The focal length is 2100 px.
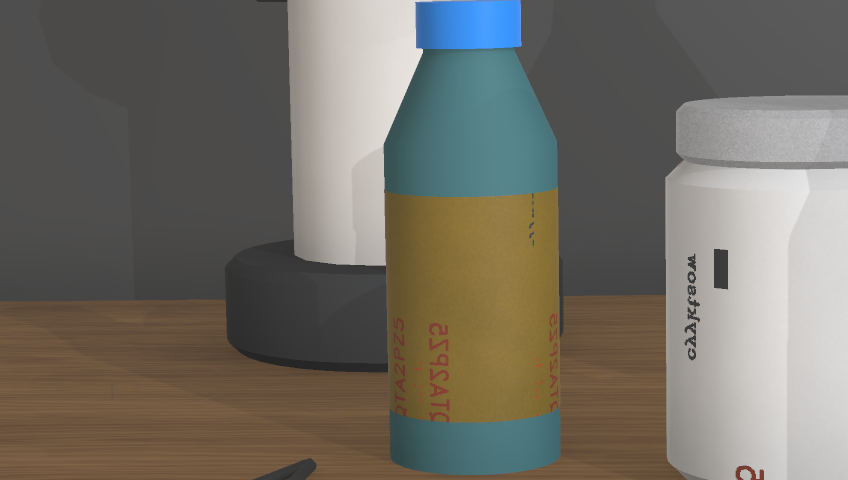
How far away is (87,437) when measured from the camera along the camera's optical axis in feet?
2.119

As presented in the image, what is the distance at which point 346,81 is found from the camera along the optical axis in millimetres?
755

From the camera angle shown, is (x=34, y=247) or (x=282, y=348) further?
(x=34, y=247)

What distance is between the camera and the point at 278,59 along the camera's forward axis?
0.903 metres

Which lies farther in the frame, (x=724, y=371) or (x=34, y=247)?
(x=34, y=247)

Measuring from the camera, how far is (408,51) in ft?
2.465

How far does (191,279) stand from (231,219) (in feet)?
0.105

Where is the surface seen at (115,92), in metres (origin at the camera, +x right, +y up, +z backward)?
(-0.134, 0.064, -0.909)

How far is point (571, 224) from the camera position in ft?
2.967

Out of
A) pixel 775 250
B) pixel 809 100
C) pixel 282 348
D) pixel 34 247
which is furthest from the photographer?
pixel 34 247

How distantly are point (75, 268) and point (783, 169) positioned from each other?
45.7 cm

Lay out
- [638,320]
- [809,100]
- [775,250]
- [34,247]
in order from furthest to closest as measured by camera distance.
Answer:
[34,247] > [638,320] > [809,100] > [775,250]

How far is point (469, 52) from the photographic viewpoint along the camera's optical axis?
0.584 metres

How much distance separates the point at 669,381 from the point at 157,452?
0.517 feet

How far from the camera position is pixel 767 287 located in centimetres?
53.5

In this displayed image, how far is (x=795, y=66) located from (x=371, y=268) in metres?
0.239

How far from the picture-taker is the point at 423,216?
58.2 cm

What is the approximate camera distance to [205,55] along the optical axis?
90.4 centimetres

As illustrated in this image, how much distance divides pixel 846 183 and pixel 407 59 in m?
0.253

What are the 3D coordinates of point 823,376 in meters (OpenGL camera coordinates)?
(0.102, -0.035, -0.535)

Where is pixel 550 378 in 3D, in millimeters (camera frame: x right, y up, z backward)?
(36, -39, -596)

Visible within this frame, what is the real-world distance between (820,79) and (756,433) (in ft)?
1.239
